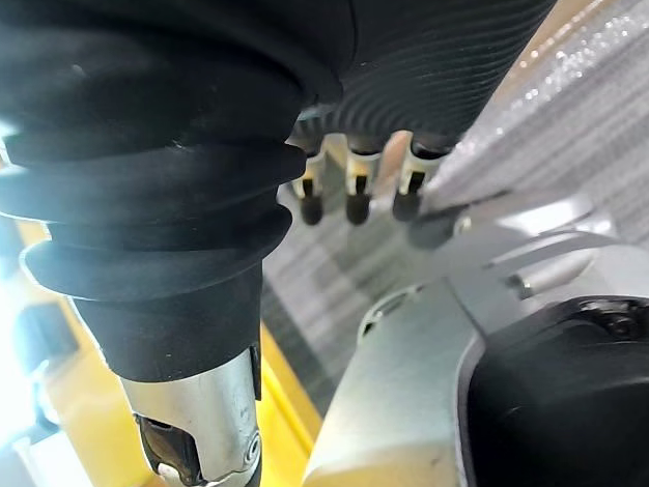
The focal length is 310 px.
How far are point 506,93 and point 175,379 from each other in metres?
0.613

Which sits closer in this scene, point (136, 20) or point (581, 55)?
point (136, 20)

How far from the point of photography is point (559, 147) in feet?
1.645

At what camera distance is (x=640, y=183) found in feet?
1.555

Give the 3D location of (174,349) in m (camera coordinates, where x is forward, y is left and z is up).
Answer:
(0.069, 0.034, -0.024)

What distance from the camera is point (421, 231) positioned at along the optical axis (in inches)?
22.53

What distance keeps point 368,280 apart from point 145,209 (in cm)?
57.2

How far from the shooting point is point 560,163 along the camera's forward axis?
50.2cm

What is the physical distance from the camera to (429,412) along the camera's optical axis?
3.61 inches

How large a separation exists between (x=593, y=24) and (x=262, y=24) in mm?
659

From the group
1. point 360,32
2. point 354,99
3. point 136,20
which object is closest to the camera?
point 136,20

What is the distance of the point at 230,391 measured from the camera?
0.081m

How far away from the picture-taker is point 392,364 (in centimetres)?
11.4

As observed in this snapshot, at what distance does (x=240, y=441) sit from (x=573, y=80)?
644 millimetres

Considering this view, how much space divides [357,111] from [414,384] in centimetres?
9.0

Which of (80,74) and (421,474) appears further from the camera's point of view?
(421,474)

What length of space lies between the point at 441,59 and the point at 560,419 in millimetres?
134

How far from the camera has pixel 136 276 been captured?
58 mm

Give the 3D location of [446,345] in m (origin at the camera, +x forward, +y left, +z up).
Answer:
(0.112, -0.043, -0.036)

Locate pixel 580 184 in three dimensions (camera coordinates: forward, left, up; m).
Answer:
(0.496, -0.392, 0.089)

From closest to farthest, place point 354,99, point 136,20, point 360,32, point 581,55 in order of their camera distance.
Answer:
point 136,20 < point 360,32 < point 354,99 < point 581,55

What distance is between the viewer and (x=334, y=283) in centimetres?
62.8

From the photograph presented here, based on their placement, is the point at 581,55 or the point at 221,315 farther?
the point at 581,55
